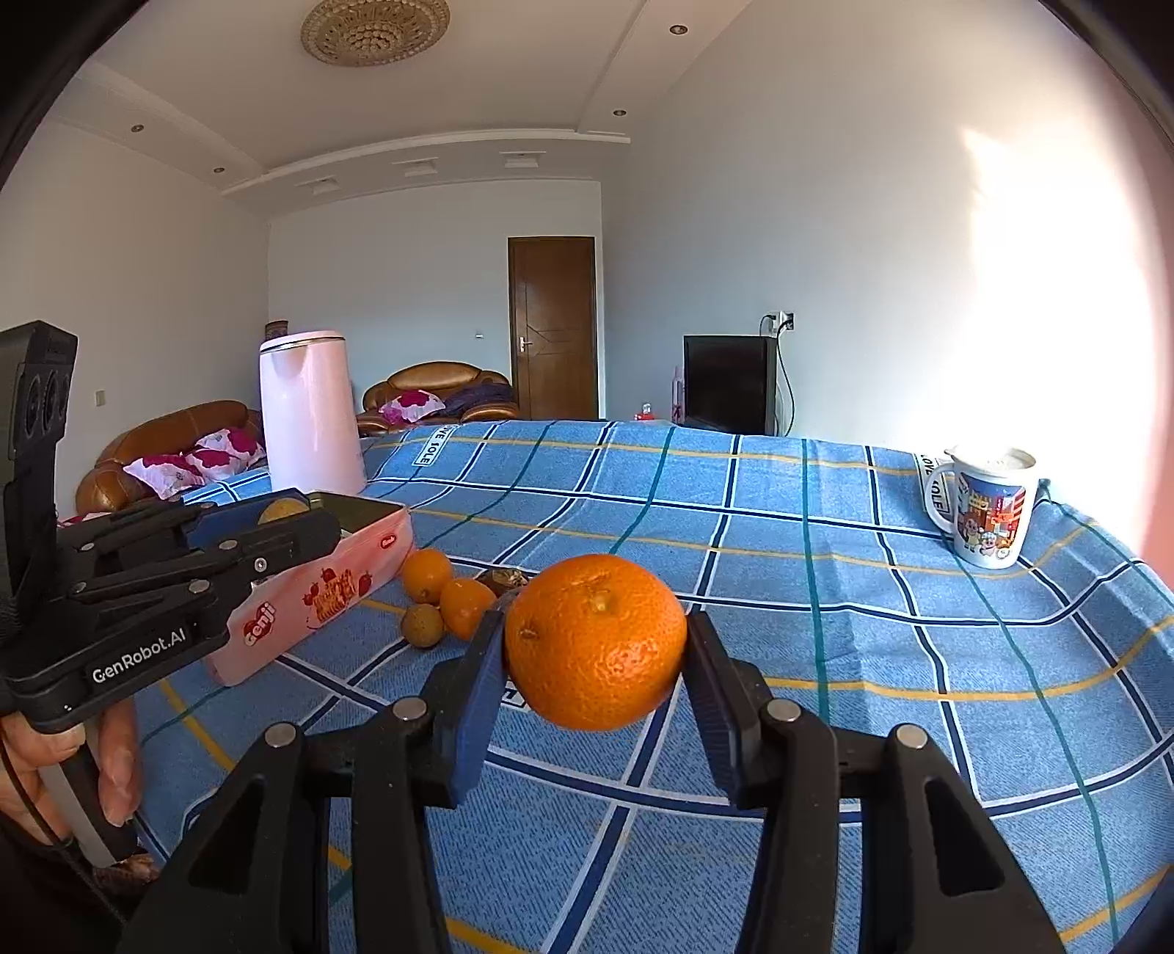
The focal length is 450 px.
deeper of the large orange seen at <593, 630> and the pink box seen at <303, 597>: The pink box.
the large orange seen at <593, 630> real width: 4 centimeters.
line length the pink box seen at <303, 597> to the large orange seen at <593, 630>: 24 centimeters.
